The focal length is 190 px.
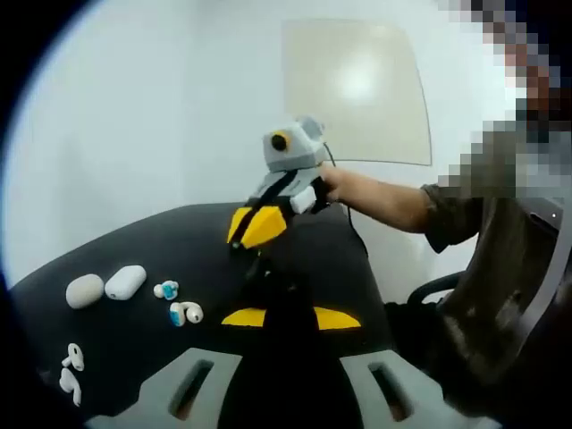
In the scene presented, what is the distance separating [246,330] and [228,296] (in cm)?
8.2

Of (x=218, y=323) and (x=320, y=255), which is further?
(x=320, y=255)

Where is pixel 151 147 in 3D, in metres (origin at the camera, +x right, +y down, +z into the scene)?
(-0.551, -0.288, 0.550)

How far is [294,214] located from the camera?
0.647 ft

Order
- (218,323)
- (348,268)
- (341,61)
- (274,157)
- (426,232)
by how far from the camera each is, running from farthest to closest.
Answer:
(341,61) > (426,232) > (274,157) > (348,268) > (218,323)

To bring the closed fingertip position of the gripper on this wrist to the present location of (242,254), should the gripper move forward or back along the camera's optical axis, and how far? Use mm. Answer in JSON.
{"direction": "forward", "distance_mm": 53}

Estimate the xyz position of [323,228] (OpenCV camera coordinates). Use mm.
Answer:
(59, 14, 347)

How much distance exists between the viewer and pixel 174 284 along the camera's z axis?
0.15 metres

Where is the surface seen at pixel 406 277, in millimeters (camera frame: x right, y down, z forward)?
(560, 279, 778)

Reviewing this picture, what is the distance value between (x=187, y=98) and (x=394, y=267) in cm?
125.5

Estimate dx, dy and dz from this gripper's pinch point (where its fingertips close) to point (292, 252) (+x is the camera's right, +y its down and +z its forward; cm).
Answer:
(0.3, -0.9, 11.9)

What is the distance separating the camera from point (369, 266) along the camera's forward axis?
19.6cm

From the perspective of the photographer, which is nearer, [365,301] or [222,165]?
[365,301]

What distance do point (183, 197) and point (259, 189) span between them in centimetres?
71.8

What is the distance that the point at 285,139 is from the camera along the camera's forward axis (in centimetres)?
21.3

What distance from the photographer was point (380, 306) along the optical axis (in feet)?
0.43

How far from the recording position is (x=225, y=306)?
141 millimetres

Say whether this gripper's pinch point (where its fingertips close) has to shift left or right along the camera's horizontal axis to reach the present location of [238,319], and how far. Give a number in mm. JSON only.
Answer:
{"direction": "left", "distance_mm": 27}

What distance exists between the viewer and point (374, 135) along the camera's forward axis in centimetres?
65.3

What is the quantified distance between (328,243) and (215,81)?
83.6 cm

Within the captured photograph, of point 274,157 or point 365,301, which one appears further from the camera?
point 274,157

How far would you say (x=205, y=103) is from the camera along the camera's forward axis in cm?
65.6

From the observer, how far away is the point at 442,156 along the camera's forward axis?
0.64 metres

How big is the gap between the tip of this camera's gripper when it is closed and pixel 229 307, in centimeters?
5.6

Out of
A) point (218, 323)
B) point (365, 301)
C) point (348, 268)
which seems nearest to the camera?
point (218, 323)

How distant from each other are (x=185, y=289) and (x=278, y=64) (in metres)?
0.84

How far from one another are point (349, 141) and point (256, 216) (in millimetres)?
632
